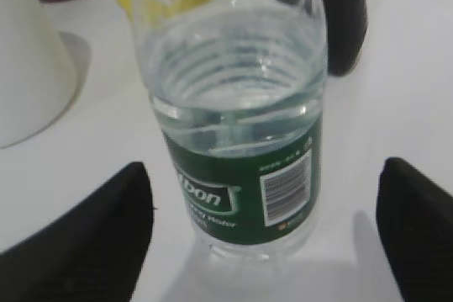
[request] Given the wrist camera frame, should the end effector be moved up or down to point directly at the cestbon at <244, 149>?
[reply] In this camera frame, the fingers aim at the cestbon at <244, 149> once they move up.
